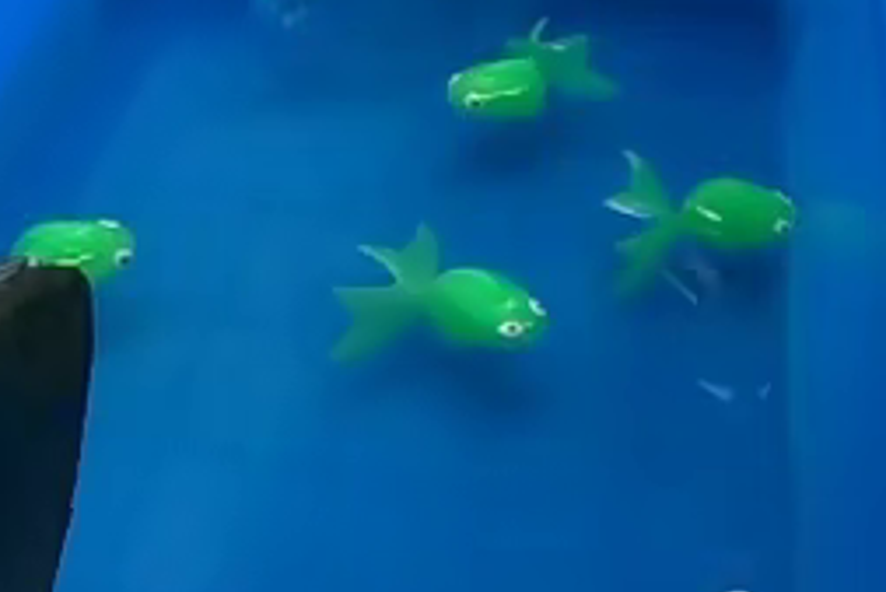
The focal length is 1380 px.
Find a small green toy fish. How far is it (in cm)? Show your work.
Location: (478, 310)
Endpoints: (337, 295), (515, 283)
Size in the image = √((515 − 337)² + (295 − 283)²) = 178 px
Physical size ≈ 3.5 cm
Depth = focal length × physical size / size in the image = 1380 × 3.5 / 178 = 27.1 cm
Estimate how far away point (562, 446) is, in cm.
24.1
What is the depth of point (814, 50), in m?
0.290
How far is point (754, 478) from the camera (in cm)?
23.7
